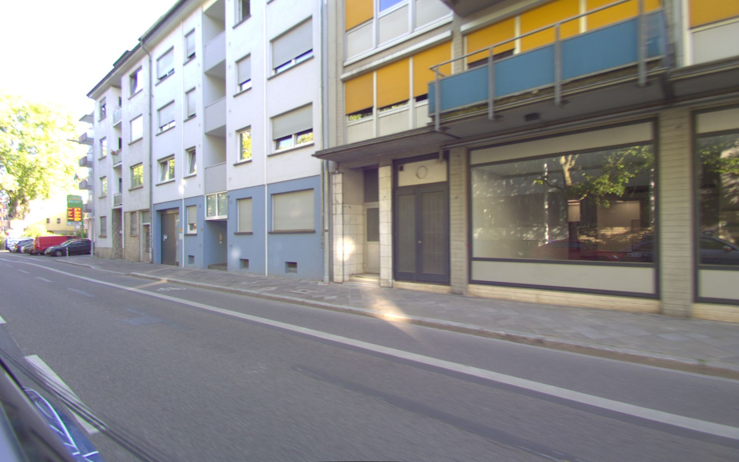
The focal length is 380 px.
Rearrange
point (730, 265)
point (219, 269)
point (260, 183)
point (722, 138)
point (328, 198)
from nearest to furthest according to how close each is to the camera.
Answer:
point (730, 265) → point (722, 138) → point (328, 198) → point (260, 183) → point (219, 269)

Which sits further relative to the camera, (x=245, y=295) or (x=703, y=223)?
(x=245, y=295)

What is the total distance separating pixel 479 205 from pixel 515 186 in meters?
2.48

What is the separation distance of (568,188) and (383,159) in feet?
29.2

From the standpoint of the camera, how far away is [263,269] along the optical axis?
47.3 ft

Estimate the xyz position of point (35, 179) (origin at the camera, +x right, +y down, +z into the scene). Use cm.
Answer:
(-5645, -830, 6602)

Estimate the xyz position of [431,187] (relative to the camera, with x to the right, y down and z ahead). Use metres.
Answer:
(1.69, -1.03, 9.64)

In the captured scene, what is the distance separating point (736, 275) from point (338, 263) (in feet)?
28.5

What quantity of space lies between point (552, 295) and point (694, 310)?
2.16 metres

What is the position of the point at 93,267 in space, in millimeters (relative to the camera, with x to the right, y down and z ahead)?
(-15804, 2172, 22483)

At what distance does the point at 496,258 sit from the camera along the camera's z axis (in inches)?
388

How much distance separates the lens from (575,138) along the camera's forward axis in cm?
744

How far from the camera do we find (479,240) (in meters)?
9.18

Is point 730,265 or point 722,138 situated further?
point 722,138

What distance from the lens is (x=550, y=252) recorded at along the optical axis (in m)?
13.4

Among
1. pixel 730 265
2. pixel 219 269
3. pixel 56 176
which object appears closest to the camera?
pixel 730 265

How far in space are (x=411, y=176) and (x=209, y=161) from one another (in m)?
11.8

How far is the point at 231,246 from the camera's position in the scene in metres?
16.0

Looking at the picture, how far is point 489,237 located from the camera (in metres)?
9.57

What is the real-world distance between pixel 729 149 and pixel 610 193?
11822 millimetres

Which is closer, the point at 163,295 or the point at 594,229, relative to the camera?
the point at 163,295

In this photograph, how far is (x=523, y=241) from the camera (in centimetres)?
1138

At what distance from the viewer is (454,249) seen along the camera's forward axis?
9061mm
